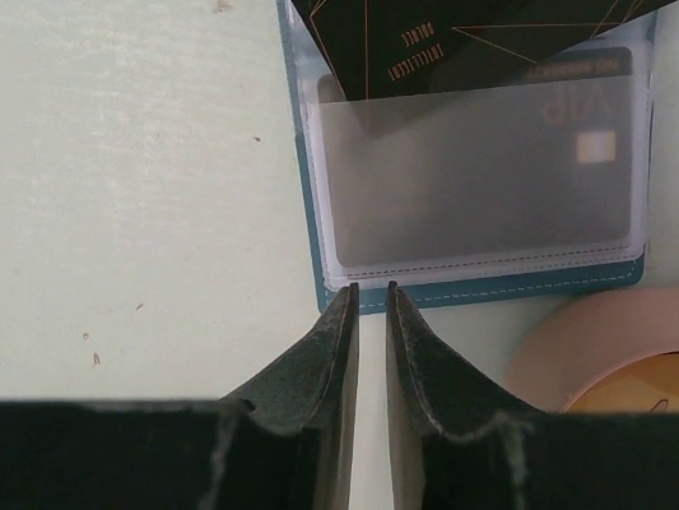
Q: How far is the surface at (x=294, y=111) from where the picture was taken?
A: 15.5cm.
Q: In this picture, how far from the camera is the open card holder at (x=494, y=291)?
A: 16.6cm.
Q: what is distance of the frosted sleeve at (x=596, y=203) to the camera
A: 15.2cm.
Q: The surface at (x=631, y=203) is how far from the camera?
A: 15.3cm.
Q: Which object lies further away from the lens, the surface at (x=619, y=466) or the grey card at (x=494, y=171)?
A: The grey card at (x=494, y=171).
Q: What is the Euclidean distance between the frosted sleeve at (x=596, y=203) and the open card holder at (x=494, y=291)?
A: 3.9cm.
Q: Estimate the distance between the camera and the surface at (x=363, y=49).
A: 13.2cm.
Q: So how far away from us is the surface at (x=475, y=395) in this picture?
A: 7.7cm.
